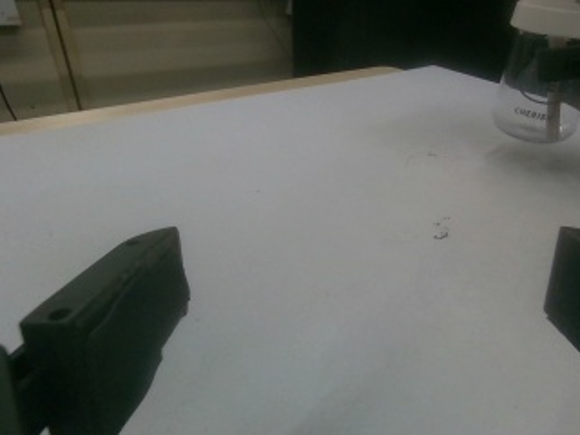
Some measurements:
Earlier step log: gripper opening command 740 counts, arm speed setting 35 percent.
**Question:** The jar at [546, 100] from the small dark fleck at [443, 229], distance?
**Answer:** 144 mm

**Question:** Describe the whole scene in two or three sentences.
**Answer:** A pale, mostly bare tabletop with a few dark marks fills most of the view, and two dark gripper fingers reach in from the left and right edges. A clear container with a white lid and dark lettering is at the upper right. Behind the table are beige panels on the left and a dark area on the right.

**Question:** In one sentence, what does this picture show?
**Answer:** A robot gripper's two dark fingers are open above a pale tabletop, with a clear container with a white lid at the upper right.

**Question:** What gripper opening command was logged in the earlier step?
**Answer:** 740 counts

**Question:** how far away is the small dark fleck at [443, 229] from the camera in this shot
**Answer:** 255 mm

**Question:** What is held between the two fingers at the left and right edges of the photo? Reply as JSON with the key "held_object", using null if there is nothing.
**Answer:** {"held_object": null}

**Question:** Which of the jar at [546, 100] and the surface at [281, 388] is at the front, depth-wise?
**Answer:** the surface at [281, 388]

